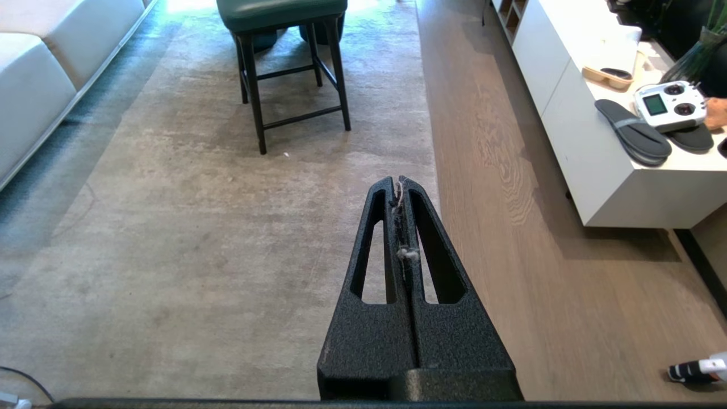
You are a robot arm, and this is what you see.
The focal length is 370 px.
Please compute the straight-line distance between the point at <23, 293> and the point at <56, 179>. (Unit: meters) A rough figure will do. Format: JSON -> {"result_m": 0.50}
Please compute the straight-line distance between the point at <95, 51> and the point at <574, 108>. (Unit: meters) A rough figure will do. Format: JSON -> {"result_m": 2.05}
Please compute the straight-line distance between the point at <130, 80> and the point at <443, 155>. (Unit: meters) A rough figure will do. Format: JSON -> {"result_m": 1.63}
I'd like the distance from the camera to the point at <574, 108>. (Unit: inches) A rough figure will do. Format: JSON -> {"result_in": 53}
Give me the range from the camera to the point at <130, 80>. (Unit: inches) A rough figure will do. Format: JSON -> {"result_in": 74}
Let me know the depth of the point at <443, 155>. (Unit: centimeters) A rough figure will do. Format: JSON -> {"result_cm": 162}
